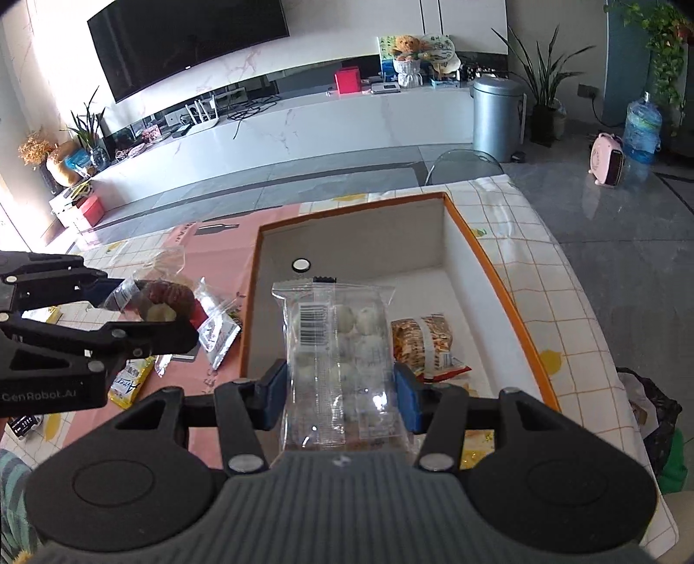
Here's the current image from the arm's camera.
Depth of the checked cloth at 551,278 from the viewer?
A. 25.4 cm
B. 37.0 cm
B.
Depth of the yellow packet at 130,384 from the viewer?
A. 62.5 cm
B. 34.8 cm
B.
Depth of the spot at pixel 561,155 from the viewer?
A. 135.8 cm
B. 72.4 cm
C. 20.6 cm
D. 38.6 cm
A.
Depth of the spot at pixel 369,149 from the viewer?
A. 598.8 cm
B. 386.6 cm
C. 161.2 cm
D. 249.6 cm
C.
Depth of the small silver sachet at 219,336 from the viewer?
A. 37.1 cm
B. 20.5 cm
A.
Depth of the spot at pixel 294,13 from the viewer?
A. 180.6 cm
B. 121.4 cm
B.
